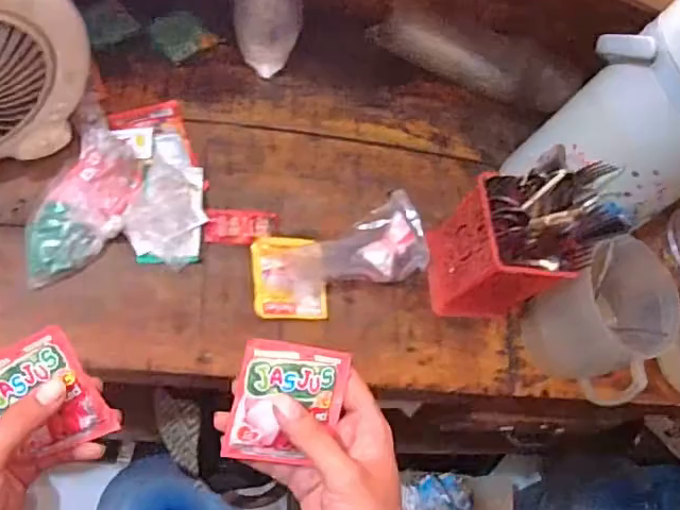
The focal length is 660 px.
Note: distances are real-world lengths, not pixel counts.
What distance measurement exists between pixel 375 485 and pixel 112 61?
1.899 ft

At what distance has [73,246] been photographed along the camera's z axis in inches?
23.98

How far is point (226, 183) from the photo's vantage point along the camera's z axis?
27.39 inches

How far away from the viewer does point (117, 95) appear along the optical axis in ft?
2.32

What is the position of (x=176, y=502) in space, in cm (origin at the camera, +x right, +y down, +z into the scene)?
(-29.9, 45.8, 112.7)

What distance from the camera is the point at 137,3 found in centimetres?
74.3

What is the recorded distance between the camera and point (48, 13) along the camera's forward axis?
20.25 inches

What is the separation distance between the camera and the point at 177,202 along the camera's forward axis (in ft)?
2.11

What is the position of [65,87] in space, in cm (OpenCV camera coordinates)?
(-25.8, -17.2, 58.5)

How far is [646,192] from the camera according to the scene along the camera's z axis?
0.61 meters

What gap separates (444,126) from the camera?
2.732ft

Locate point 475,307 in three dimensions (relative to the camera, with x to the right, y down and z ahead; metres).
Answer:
(0.144, 0.052, 0.683)

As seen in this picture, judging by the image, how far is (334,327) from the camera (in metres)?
0.67
